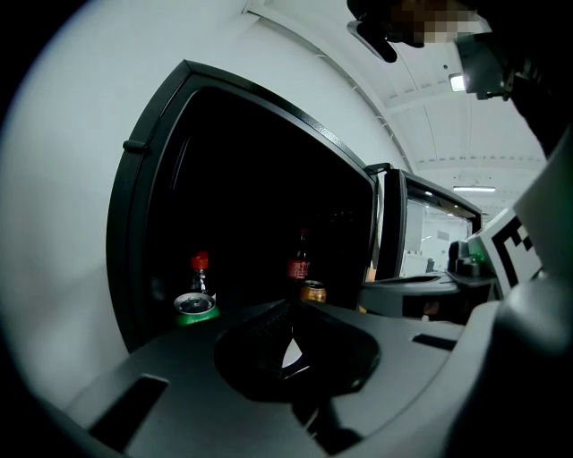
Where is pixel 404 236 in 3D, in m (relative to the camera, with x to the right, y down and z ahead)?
(0.213, 0.013, 0.201)

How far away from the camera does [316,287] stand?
271 mm

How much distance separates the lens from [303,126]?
0.480 feet

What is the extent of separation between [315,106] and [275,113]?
1.177 meters

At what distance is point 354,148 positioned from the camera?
1.131 metres

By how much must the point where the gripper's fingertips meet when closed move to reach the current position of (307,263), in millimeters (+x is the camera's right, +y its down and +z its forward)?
(41, 29, 209)

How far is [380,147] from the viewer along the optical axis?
1.394 metres

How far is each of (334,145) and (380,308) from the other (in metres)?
0.214

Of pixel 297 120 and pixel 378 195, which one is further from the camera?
pixel 378 195

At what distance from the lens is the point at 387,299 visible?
3.92 inches

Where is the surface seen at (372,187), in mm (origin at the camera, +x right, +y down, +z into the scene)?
(177, -87, 246)

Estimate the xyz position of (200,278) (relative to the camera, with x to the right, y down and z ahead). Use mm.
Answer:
(-138, 79, 189)

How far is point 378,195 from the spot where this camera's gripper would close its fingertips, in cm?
26.9

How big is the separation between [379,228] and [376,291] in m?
0.190

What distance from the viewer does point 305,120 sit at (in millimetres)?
147

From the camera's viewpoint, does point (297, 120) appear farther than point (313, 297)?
No

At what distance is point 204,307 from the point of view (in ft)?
0.465

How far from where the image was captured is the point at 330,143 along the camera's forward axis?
0.172 meters

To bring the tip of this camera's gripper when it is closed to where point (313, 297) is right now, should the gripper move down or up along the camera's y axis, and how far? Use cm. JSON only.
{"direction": "down", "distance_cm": 8.8}

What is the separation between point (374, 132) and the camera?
4.378 ft

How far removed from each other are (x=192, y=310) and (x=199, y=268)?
0.250ft

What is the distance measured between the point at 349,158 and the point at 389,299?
8.11 inches

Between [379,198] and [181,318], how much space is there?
38.8 centimetres
